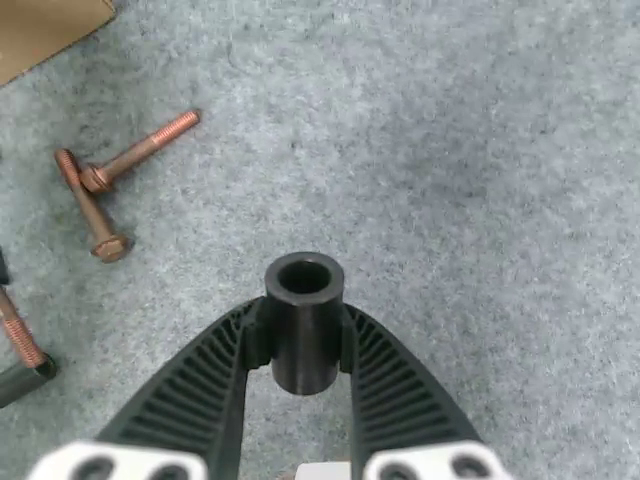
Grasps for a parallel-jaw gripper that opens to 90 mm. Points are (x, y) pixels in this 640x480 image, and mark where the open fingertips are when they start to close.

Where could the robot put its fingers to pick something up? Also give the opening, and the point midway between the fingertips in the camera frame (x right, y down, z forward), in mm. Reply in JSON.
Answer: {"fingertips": [[129, 131], [163, 172]], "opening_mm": 33, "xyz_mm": [-109, -53, 270]}

